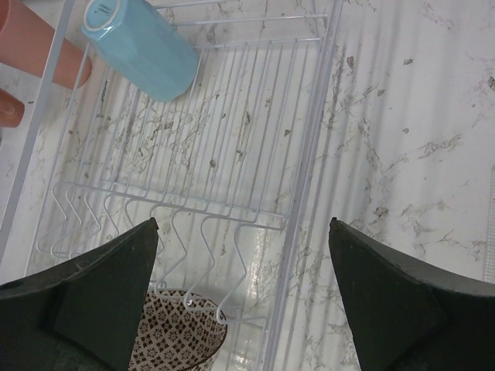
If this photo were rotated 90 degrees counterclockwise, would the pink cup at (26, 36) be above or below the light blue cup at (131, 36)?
below

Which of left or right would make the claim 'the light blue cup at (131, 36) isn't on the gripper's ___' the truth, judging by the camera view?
right

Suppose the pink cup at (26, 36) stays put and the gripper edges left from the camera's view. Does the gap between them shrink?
yes

